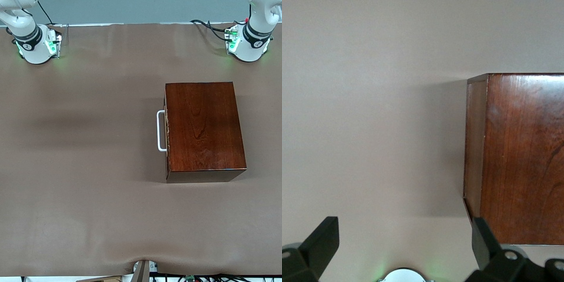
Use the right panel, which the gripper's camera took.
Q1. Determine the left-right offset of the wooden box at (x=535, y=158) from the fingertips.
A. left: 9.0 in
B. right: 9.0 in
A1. B

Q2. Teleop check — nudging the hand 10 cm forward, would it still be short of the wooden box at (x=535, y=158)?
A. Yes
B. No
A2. A

